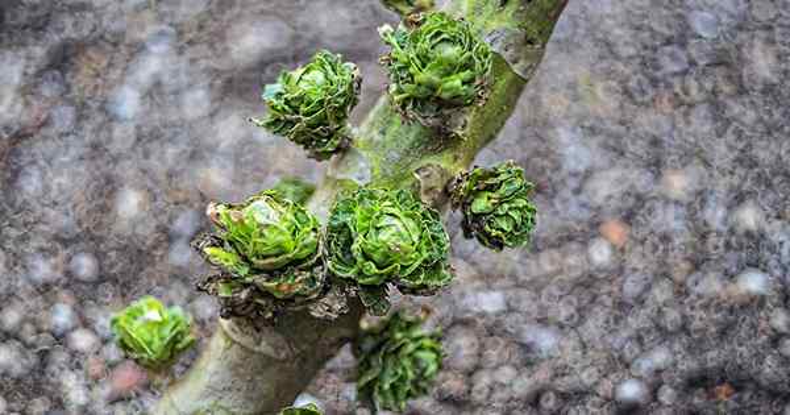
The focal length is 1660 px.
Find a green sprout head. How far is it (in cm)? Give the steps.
Pixel: (387, 243)
Edges: (329, 218), (452, 276)
Apparent span = sqrt((452 - 329)^2 + (276 - 218)^2) = 136 px
Physical span ≈ 3.8 cm
Distance = focal length * physical span / apparent span = 1660 * 3.8 / 136 = 46.4 cm
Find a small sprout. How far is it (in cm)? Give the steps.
Pixel: (262, 254)
Edges: (203, 236), (323, 279)
Apparent span = sqrt((323 - 203)^2 + (279 - 236)^2) = 127 px
Physical span ≈ 3.6 cm
Distance = focal length * physical span / apparent span = 1660 * 3.6 / 127 = 47.1 cm
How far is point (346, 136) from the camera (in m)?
0.507
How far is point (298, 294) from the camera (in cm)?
46.8
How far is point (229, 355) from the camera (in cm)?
51.3
